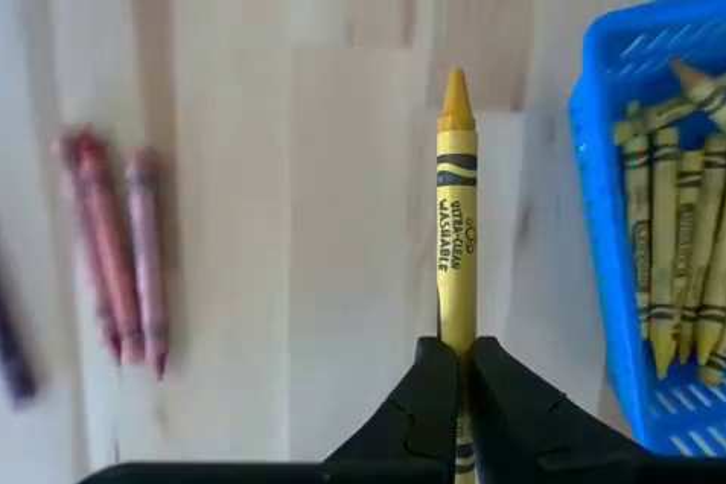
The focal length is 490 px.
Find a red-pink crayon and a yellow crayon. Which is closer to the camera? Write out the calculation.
Red-pink crayon: pixel (143, 169), depth ≈ 18.5 cm
Yellow crayon: pixel (708, 93), depth ≈ 16.4 cm
Comparison: 16.4 < 18.5
Answer: yellow crayon
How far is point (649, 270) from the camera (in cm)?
19.0
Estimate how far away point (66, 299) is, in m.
0.195
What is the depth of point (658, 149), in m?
0.181
